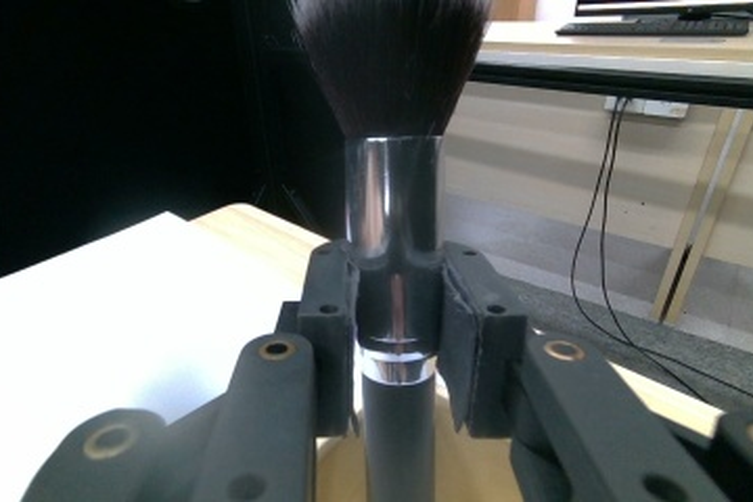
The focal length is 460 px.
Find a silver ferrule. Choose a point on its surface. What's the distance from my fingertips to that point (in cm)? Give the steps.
Where the fingertips would meet: at (388, 276), depth ≈ 11.2 cm
Silver ferrule: at (394, 172), depth ≈ 8.1 cm
Forward = object depth − fingertip depth = 8.1 − 11.2 = -3.1 cm
Right of the fingertips ≈ -0.1 cm
Down from the fingertips ≈ -2.0 cm
Straight-line distance = √(forward² + right² + down²) = √((-3.1)² + (-0.1)² + (-2.0)²) = 3.7 cm
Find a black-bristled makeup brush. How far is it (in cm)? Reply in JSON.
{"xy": [392, 47], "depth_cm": 7.5}
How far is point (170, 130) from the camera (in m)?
1.24
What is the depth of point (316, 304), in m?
0.08
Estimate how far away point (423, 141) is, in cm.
8.2
